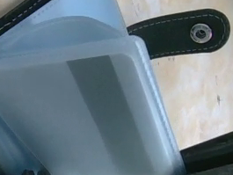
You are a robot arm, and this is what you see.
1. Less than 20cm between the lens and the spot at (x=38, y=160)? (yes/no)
yes
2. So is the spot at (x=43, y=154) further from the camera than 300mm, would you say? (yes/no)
no
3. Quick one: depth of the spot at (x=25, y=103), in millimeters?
114mm
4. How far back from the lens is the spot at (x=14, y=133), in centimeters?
13cm
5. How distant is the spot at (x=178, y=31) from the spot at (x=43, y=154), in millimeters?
97mm
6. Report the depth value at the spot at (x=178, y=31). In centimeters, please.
19cm
